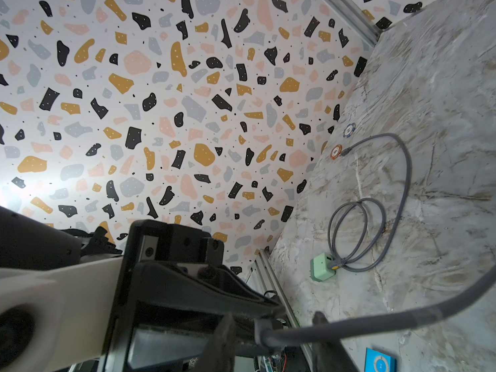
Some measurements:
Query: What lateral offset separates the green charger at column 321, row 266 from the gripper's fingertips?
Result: 9.1 cm right
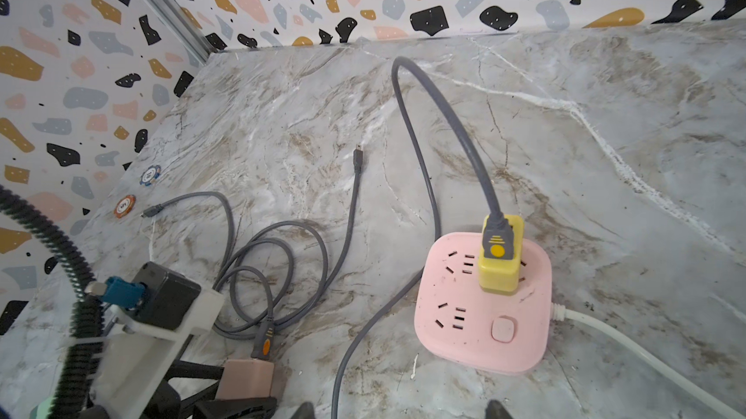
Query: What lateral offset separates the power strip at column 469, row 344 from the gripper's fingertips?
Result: 4.8 cm right
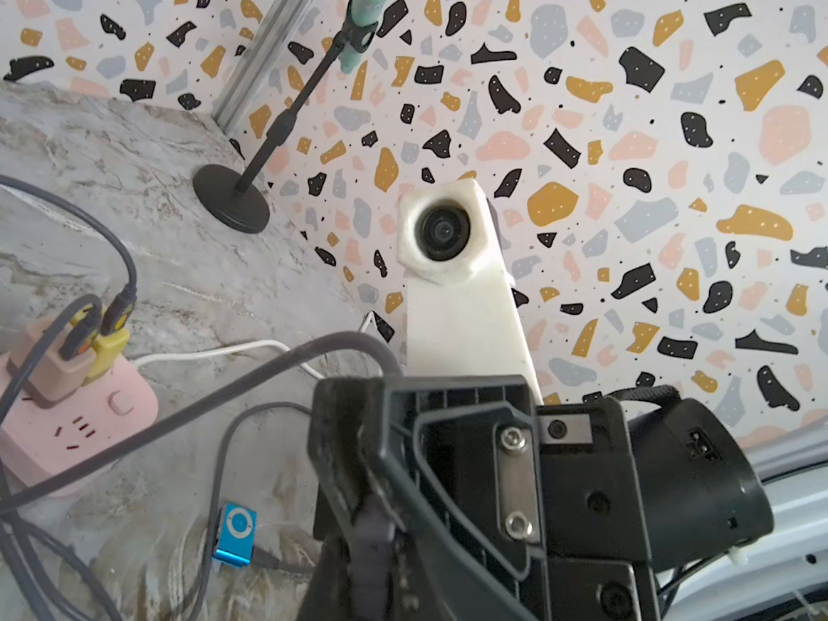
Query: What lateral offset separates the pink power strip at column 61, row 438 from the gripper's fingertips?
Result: 19.9 cm left
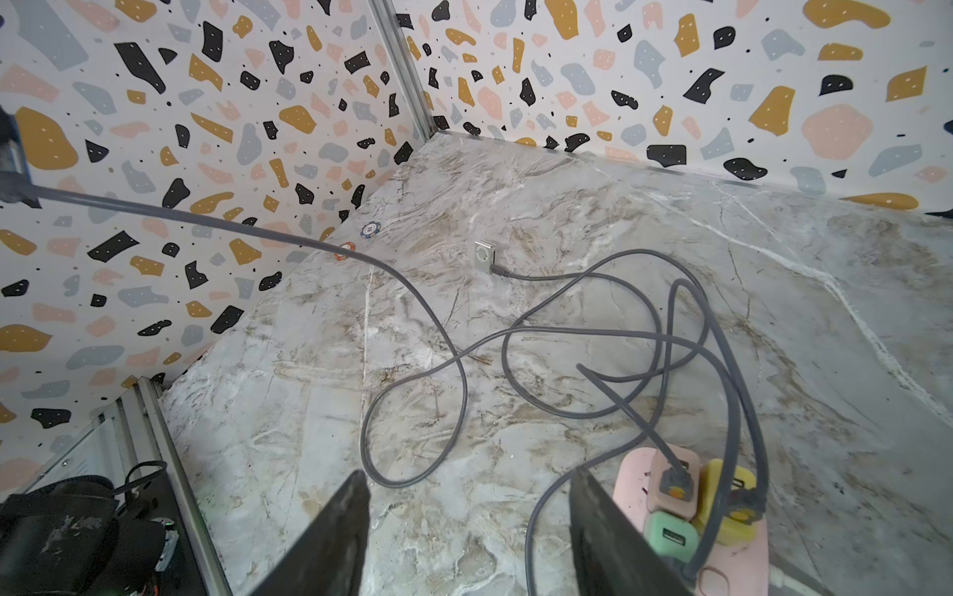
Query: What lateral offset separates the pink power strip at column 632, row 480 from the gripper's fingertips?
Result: 13.0 cm right
